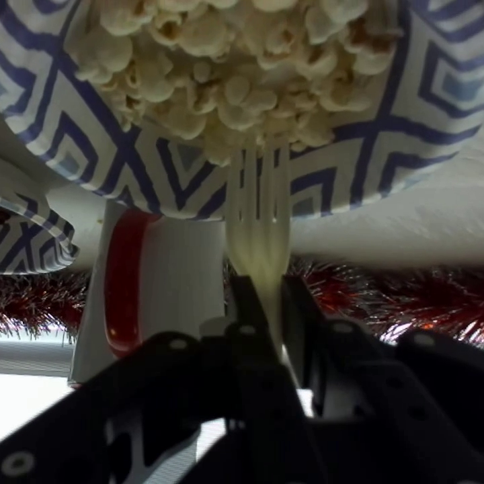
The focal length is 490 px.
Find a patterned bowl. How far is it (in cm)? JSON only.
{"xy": [144, 160], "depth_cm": 20.6}
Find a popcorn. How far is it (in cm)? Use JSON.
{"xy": [211, 73], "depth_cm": 17.1}
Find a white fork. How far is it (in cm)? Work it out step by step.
Pixel: (259, 243)
Opposite edges: (225, 254), (289, 255)
Size in pixels = √((289 - 225)² + (255 - 254)²) = 64 px
Actual size ≈ 2.2 cm
Depth = focal length × actual size / size in pixels = 490 × 2.2 / 64 = 16.8 cm
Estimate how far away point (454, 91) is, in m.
0.13
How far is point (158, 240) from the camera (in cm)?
25.1
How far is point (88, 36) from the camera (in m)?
0.15
